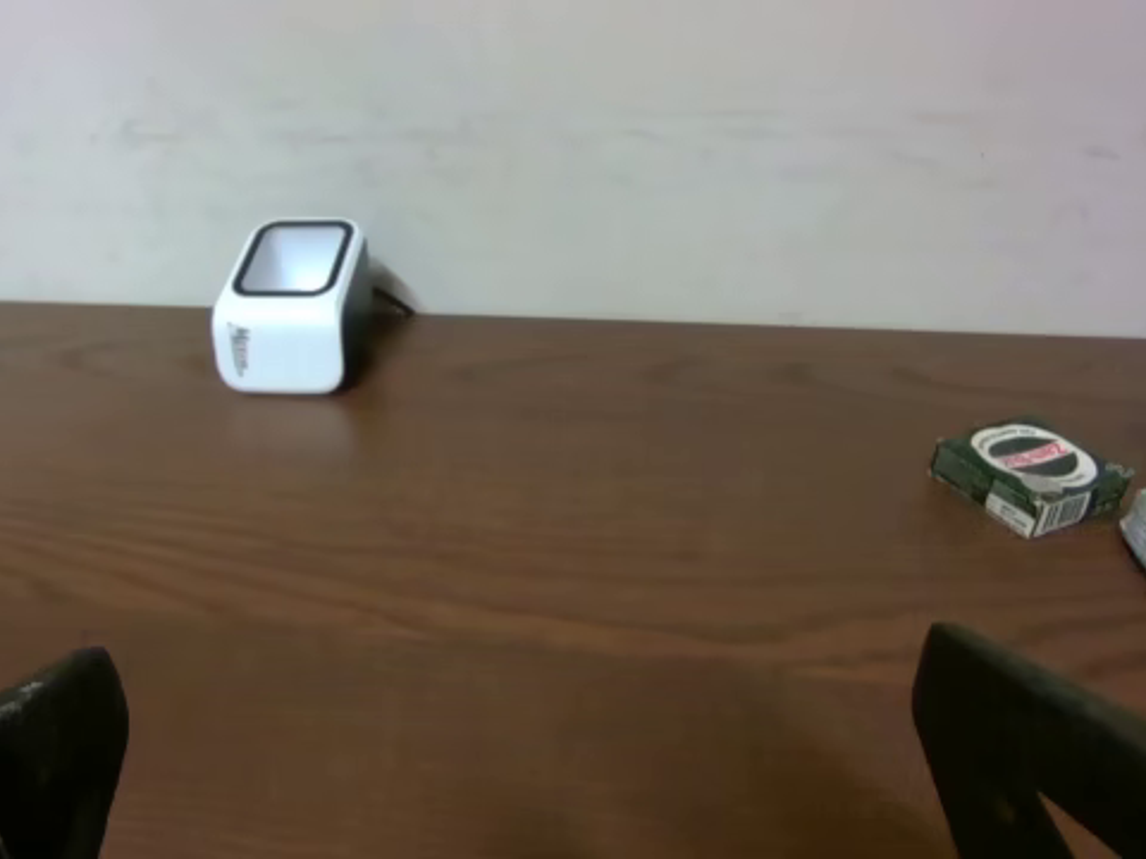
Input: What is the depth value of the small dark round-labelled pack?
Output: 15.0 inches
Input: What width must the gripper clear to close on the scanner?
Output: 4.2 inches
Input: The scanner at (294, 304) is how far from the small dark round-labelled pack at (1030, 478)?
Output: 16.6 inches
